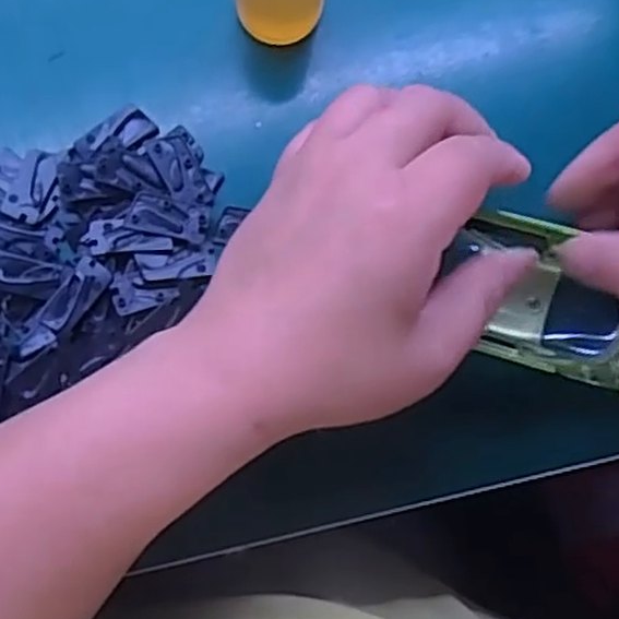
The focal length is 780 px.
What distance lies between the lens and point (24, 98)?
33.3 centimetres

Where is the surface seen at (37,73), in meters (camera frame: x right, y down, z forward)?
(-0.121, -0.105, 0.334)

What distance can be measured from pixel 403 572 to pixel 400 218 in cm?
25.3

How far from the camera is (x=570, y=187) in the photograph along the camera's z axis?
30.6cm

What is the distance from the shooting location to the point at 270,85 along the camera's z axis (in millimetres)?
344

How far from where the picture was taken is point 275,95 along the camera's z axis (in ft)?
1.13

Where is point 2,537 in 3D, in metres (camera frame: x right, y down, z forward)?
(-0.099, 0.074, 0.241)

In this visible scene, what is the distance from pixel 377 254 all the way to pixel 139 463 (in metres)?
0.10

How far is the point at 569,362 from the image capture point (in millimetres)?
324

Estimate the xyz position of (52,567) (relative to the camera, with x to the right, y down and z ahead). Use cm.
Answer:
(-8.2, 8.2, 24.2)

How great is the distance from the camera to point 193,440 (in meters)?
0.25

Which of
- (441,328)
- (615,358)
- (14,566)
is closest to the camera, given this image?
(14,566)

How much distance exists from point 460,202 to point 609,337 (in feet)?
0.35

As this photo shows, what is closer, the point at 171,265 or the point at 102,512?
the point at 102,512

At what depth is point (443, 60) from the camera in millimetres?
349

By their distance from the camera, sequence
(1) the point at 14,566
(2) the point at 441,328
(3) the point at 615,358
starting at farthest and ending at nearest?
(3) the point at 615,358 → (2) the point at 441,328 → (1) the point at 14,566

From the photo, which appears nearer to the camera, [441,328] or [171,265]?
[441,328]

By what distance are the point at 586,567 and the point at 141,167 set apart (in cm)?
40.2

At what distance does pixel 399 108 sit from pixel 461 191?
0.04 metres

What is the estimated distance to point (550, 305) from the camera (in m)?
0.34

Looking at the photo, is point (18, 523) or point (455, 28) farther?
point (455, 28)

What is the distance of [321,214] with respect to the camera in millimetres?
258

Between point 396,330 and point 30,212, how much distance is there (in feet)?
0.55
